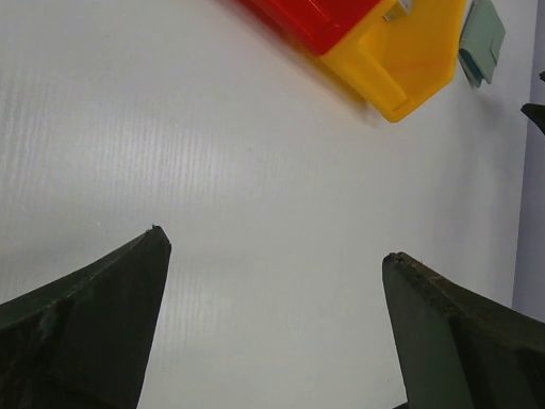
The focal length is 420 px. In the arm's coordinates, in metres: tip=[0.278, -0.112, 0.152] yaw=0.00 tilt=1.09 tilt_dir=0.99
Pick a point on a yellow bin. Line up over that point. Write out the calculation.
Yellow bin: pixel (398, 62)
Spot straight below the gripper: (112, 234)
Error right in the picture: about 0.273 m
Error up in the picture: about 0.152 m
Picture right, in the arm's axes = (cos(yaw), sin(yaw)) = (cos(0.00), sin(0.00)) = (1.000, 0.000)
Picture up, in the arm's axes = (-sin(yaw), cos(yaw)) = (0.000, 1.000)
Move = error right * picture right + error up * picture up = 0.273 * (1.000, 0.000) + 0.152 * (0.000, 1.000) = (0.273, 0.152) m
Goal = tip + move = (0.278, -0.112) + (0.273, 0.152) = (0.551, 0.040) m
Distance to move = sqrt(0.273^2 + 0.152^2) = 0.312 m
Already lined up (within 0.02 m)? 0.312 >= 0.02, so no
